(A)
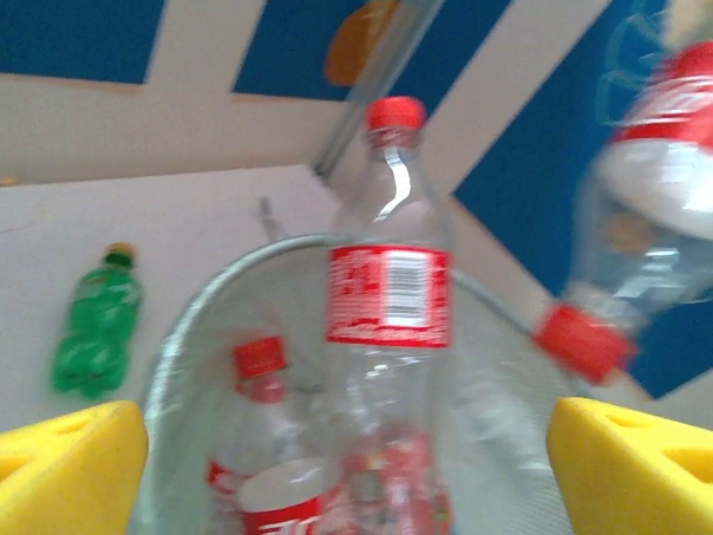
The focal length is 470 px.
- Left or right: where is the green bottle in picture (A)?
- Left
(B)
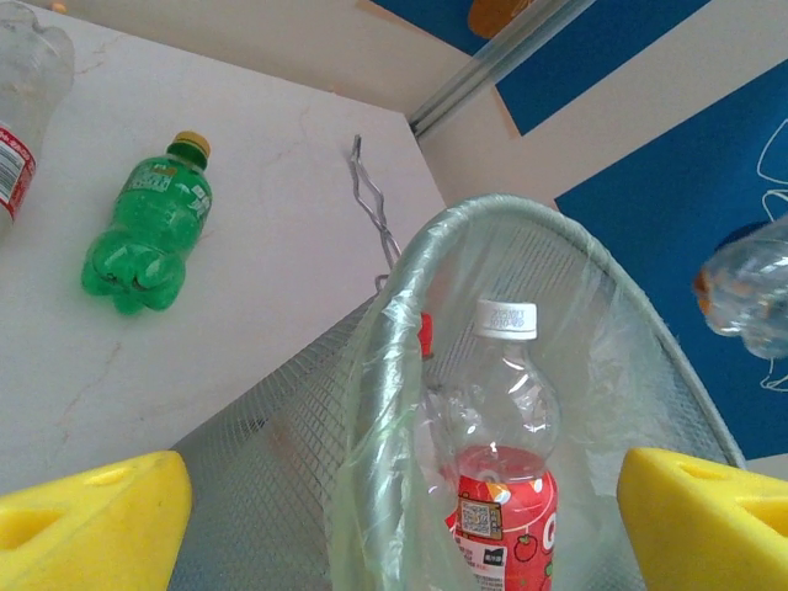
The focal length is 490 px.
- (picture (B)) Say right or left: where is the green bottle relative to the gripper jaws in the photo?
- Left
